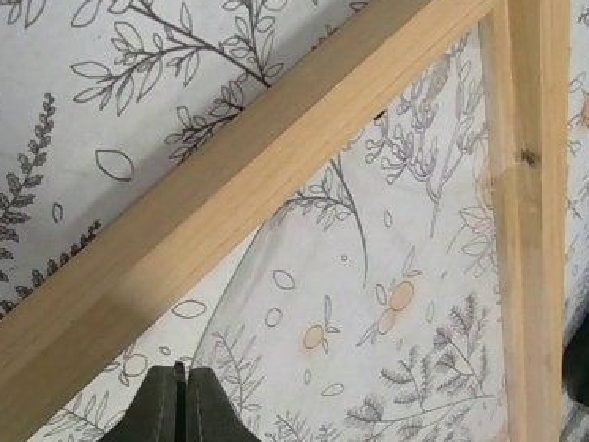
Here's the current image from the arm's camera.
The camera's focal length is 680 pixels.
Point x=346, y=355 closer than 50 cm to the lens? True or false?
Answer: True
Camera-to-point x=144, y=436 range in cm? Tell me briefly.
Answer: From the lens, point x=144, y=436 is about 9.3 cm away.
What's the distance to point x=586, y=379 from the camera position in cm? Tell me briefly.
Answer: The depth of point x=586, y=379 is 36.5 cm.
